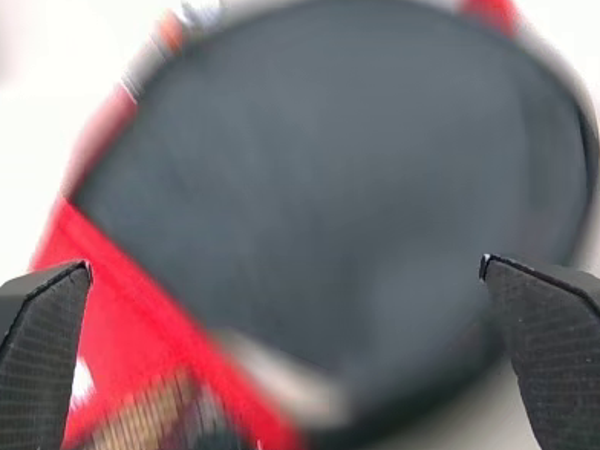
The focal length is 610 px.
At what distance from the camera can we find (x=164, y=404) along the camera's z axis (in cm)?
17.9

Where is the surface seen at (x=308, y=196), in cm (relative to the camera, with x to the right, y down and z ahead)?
(0.2, -1.0, 21.6)

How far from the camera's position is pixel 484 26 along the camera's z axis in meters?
0.230

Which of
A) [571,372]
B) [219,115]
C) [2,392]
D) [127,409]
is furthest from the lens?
[219,115]

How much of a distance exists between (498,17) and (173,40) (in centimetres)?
12.8

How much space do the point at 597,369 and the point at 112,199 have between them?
7.22 inches

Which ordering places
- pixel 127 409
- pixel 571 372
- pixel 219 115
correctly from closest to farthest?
pixel 571 372 < pixel 127 409 < pixel 219 115

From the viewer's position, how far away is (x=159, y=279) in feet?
0.689

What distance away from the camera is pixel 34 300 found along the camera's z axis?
74 millimetres

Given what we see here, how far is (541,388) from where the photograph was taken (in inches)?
3.65

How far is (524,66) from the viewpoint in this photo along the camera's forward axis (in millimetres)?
218

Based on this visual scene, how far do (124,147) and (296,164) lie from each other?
0.069 meters

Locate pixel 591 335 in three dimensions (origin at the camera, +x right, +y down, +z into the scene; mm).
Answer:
(36, 14, 80)

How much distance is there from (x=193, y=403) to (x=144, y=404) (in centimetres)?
1.6

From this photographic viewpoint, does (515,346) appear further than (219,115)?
No

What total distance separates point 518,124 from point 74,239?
0.158 meters

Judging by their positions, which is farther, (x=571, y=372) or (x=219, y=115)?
(x=219, y=115)

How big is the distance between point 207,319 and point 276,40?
0.383ft

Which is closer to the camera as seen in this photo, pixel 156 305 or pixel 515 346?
pixel 515 346

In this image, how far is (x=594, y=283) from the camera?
8.5 centimetres

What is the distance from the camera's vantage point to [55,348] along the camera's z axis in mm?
82

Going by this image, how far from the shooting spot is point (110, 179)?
228mm

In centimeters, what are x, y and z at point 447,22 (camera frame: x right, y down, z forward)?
(5.5, -7.7, 23.6)
